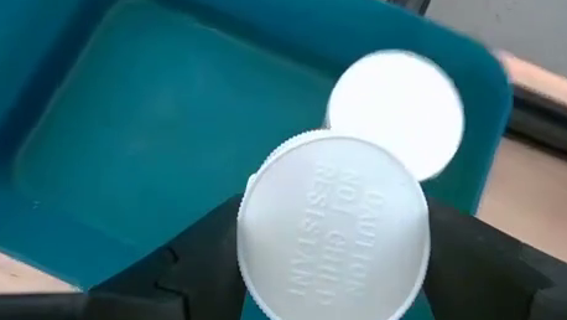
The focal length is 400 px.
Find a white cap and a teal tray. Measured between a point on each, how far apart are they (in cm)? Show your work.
White cap: at (396, 107), depth ≈ 12.8 cm
Teal tray: at (131, 50), depth ≈ 19.6 cm
Difference in the image plane ≈ 11.8 cm
Depth difference = 19.6 − 12.8 = 6.8 cm
Distance = √(difference in the image plane² + depth difference²) = √(11.8² + 6.8²) = 13.6 cm
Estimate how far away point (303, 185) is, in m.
0.088
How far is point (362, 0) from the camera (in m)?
0.145
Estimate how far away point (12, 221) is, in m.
0.146
